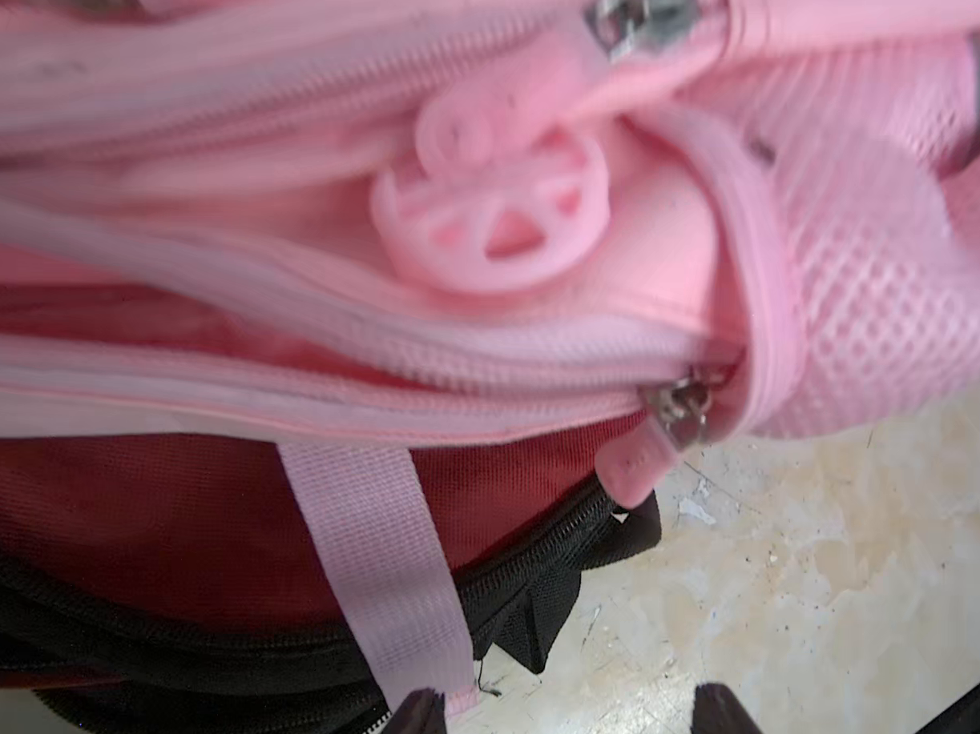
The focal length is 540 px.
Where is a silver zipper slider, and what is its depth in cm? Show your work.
Pixel: (644, 17)
Endpoints: (593, 33), (697, 0)
Size in the image = √((697 − 593)² + (33 − 0)²) = 109 px
True size ≈ 1.6 cm
Distance from the camera = focal length × true size / size in the image = 540 × 1.6 / 109 = 7.9 cm
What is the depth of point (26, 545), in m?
0.117
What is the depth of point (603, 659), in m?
0.226
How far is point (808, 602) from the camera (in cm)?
27.1
